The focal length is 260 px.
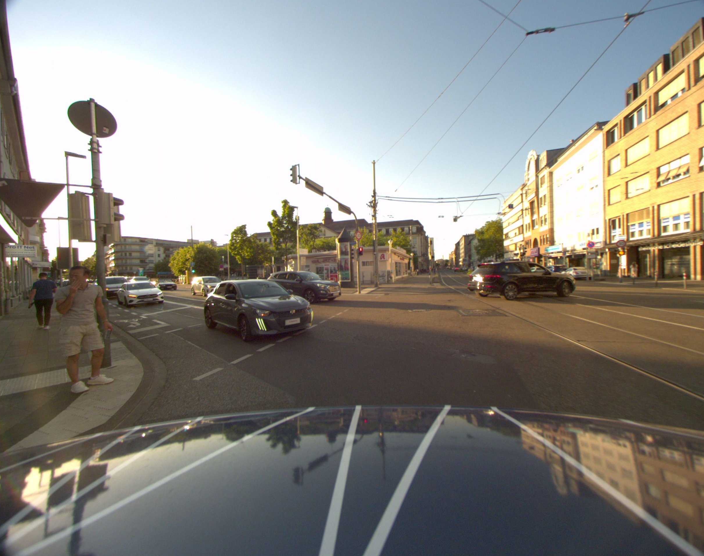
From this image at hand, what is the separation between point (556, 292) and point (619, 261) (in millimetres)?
25889

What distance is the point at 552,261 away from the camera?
1683 inches

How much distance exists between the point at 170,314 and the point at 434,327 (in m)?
12.1

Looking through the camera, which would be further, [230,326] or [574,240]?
[574,240]

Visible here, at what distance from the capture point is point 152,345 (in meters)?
6.99

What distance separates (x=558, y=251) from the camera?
36612 millimetres

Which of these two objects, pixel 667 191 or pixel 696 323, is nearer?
pixel 696 323

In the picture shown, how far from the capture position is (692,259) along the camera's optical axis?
18731 mm

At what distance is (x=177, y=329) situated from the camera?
8.95 metres

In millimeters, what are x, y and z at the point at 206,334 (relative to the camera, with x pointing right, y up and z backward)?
(-4345, -1682, -8024)

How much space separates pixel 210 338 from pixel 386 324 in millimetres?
4973

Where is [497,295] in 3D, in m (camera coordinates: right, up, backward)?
(6.10, -0.73, -10.90)

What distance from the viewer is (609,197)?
27714 mm

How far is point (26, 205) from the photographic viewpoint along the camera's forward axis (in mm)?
4204

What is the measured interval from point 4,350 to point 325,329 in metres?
7.88

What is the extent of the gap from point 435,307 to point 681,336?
640 cm

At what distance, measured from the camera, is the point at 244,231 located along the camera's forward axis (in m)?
30.6

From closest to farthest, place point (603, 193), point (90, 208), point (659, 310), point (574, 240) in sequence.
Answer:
point (90, 208), point (659, 310), point (603, 193), point (574, 240)

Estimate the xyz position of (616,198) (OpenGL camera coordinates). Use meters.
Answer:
(27.62, 8.34, -26.74)

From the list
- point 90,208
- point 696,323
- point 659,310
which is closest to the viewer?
point 90,208

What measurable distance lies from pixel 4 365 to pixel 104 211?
4230mm

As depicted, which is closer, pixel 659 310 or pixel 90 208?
pixel 90 208

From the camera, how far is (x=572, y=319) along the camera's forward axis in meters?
7.65
